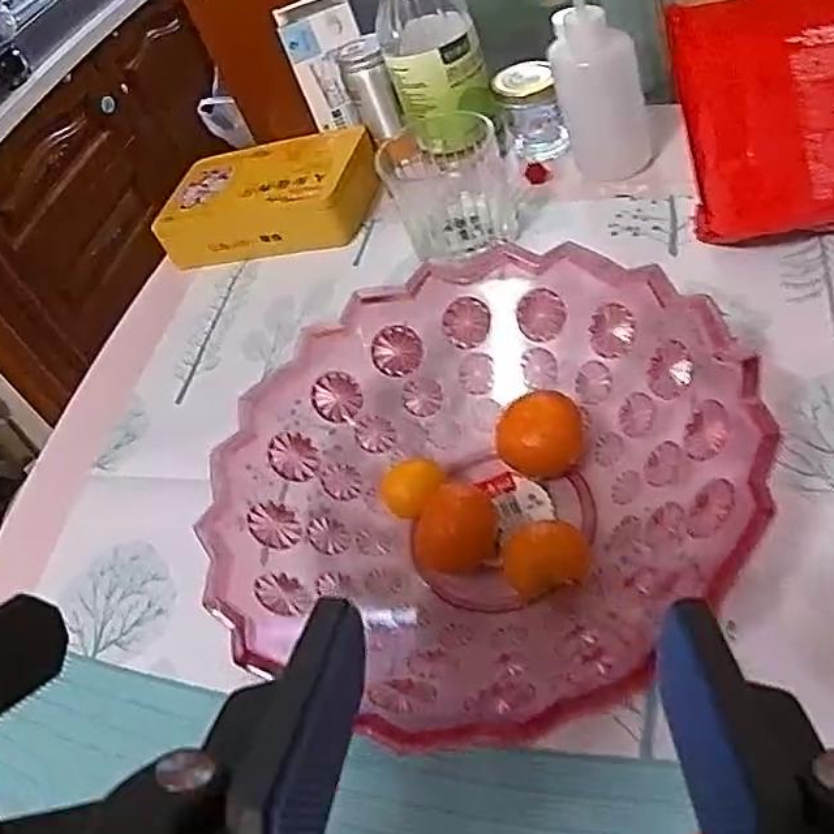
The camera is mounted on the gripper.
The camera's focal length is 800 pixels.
Could you tell me the width of the larger orange at (452, 533)? A rough figure will do.

approx. 0.04m

Tell me how wide the small orange at (540, 433) is. A rough figure will do.

approx. 0.05m

In three-dimensional space, how far apart are the larger orange at (452, 533) and the small orange at (540, 433)? A rough figure will do.

approx. 0.07m

Range to the small orange at (540, 433)? A rough figure will do.

approx. 0.40m

Guess how far the larger orange at (452, 533) is from the lens. A rough figure will do.

approx. 0.37m

